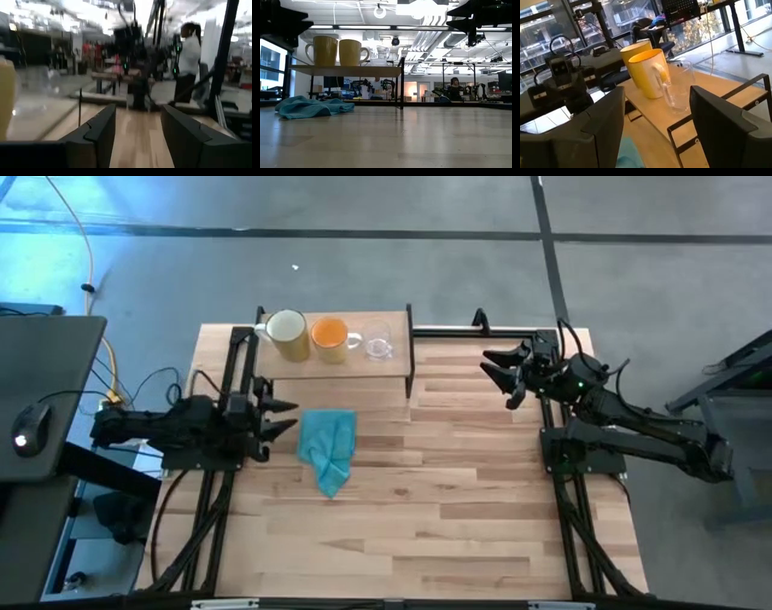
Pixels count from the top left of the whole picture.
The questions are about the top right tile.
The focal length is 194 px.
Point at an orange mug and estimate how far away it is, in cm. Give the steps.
Pixel: (646, 75)
Edges: (643, 52), (659, 97)
Size in the image = √((659 - 643)² + (97 - 52)²) = 48 px
Physical size ≈ 11.8 cm
Depth = focal length · physical size / size in the image = 194 · 11.8 / 48 = 47.7 cm
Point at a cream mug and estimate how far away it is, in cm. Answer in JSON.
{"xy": [634, 47], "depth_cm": 53.8}
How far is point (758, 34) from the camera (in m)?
3.927
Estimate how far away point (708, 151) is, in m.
0.083
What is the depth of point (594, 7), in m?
1.408
